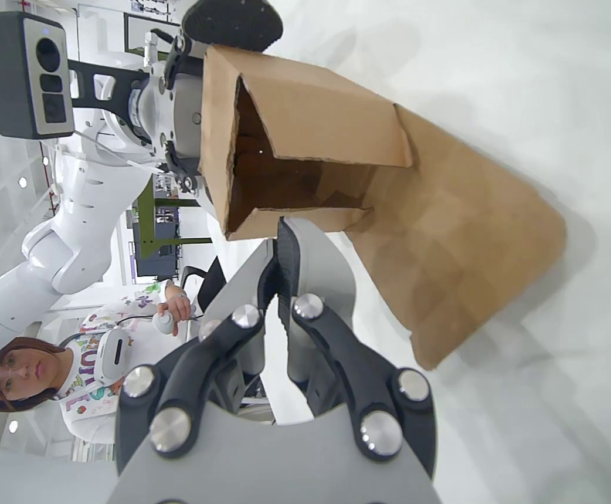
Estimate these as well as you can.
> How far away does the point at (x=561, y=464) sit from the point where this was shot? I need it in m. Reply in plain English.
In camera coordinates, the point at (x=561, y=464) has a depth of 0.084 meters.
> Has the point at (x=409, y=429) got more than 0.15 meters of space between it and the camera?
no
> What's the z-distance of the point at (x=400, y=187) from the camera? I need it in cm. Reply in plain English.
Seen from the camera, the point at (x=400, y=187) lies at a depth of 13.4 centimeters.
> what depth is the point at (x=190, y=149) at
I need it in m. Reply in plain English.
The camera sees the point at (x=190, y=149) at a depth of 0.198 meters.
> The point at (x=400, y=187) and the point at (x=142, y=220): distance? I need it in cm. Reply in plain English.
Between the point at (x=400, y=187) and the point at (x=142, y=220), the distance is 97.8 centimeters.
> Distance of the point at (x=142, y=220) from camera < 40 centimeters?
no
